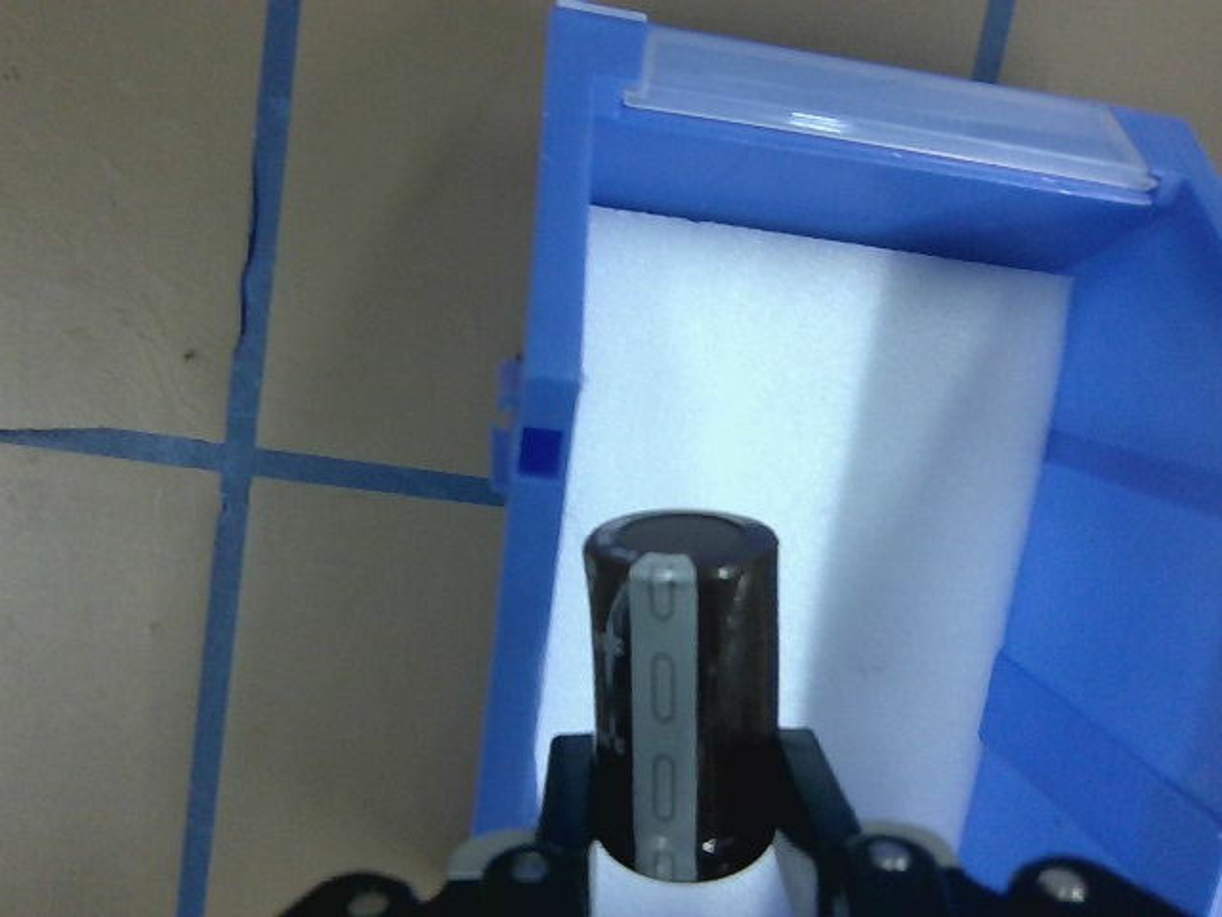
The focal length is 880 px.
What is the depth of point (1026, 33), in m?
0.309
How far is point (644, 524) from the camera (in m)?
0.146
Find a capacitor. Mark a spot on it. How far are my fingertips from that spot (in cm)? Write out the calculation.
Where the fingertips would meet: at (682, 785), depth ≈ 16.0 cm
Capacitor: at (680, 581), depth ≈ 12.9 cm
Ahead = object depth - fingertip depth = 12.9 - 16.0 = -3.1 cm
Right of the fingertips ≈ -0.2 cm
Down from the fingertips ≈ -4.1 cm
Straight-line distance = √(ahead² + right² + down²) = √((-3.1)² + (-0.2)² + (-4.1)²) = 5.1 cm
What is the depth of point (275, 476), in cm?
30.3
